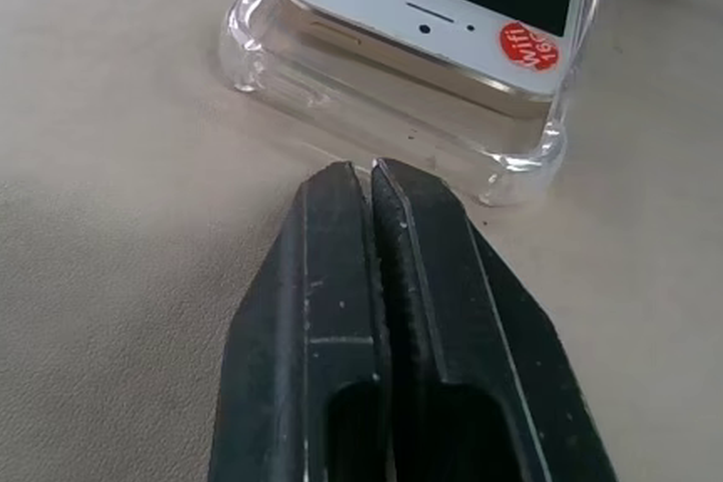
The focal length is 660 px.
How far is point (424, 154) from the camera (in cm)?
11.0
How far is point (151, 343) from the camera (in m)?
0.086
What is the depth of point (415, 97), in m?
0.113
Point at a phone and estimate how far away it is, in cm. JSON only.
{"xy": [492, 41], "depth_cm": 11.3}
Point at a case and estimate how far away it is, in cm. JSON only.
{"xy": [374, 111], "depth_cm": 11.2}
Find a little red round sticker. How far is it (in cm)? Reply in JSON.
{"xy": [529, 49], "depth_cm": 11.3}
